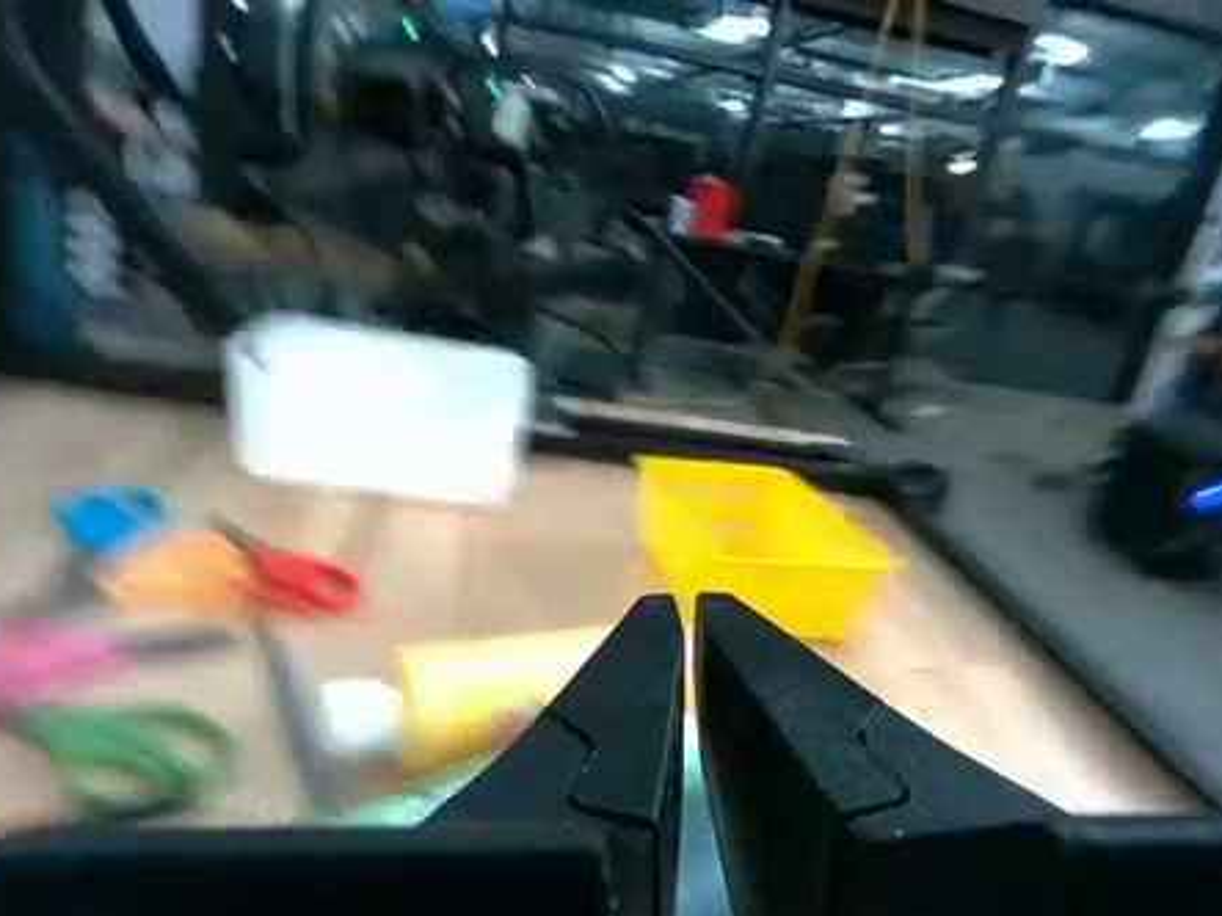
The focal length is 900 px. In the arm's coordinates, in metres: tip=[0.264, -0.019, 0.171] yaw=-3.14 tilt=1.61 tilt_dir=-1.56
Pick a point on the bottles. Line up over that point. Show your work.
Bottles: at (464, 699)
Going straight down, the gripper lands: below the picture
Error right in the picture: about -0.054 m
Error up in the picture: about 0.200 m
Picture right, in the arm's axes = (cos(yaw), sin(yaw)) = (cos(-3.14), sin(-3.14)) = (-1.000, -0.002)
Picture up, in the arm's axes = (-sin(yaw), cos(yaw)) = (0.002, -1.000)
Move = error right * picture right + error up * picture up = -0.054 * (-1.000, -0.002) + 0.200 * (0.002, -1.000) = (0.054, -0.200) m
Goal = tip + move = (0.264, -0.019) + (0.054, -0.200) = (0.318, -0.219) m
Distance to move = sqrt(0.054^2 + (-0.200)^2) = 0.207 m
Already lined up (within 0.02 m)? 0.207 >= 0.02, so no
